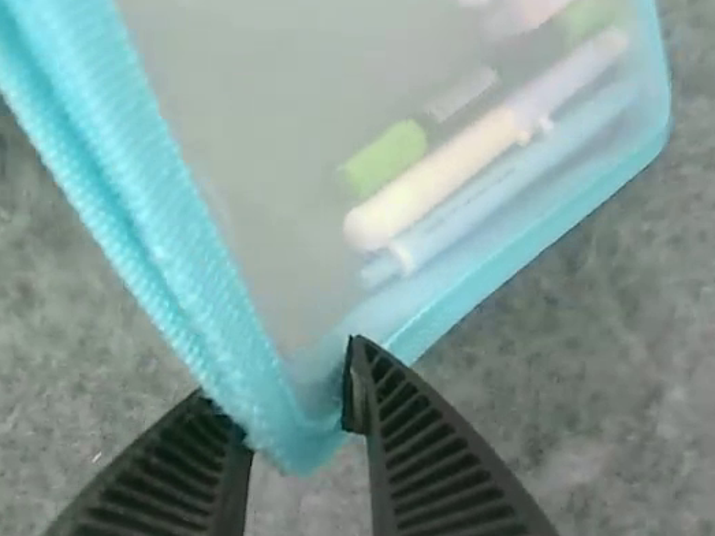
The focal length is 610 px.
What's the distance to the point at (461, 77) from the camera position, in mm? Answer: ~174 millimeters
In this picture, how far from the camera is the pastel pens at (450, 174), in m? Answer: ~0.18 meters
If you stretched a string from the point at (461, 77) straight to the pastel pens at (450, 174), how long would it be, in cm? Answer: ~3 centimeters
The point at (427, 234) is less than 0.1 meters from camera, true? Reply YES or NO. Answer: NO
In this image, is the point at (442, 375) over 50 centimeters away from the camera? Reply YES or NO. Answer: NO
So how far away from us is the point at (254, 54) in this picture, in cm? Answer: ~14 centimeters
